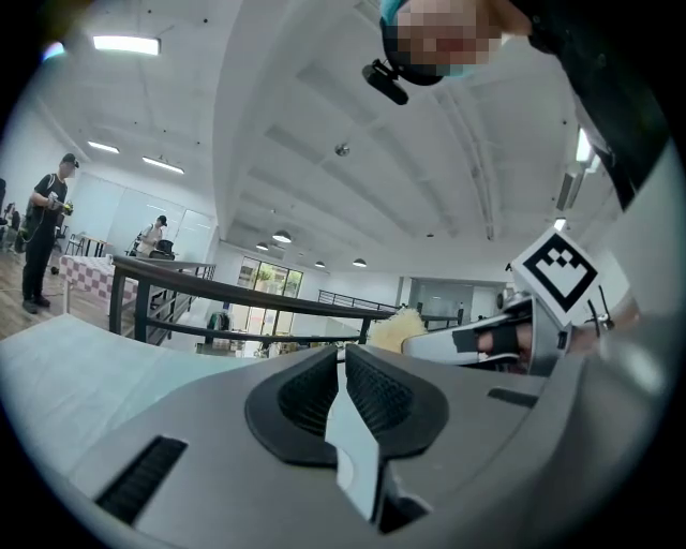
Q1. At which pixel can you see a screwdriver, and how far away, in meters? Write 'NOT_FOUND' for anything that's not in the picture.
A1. NOT_FOUND

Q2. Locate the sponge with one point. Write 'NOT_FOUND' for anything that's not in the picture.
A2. [394, 330]

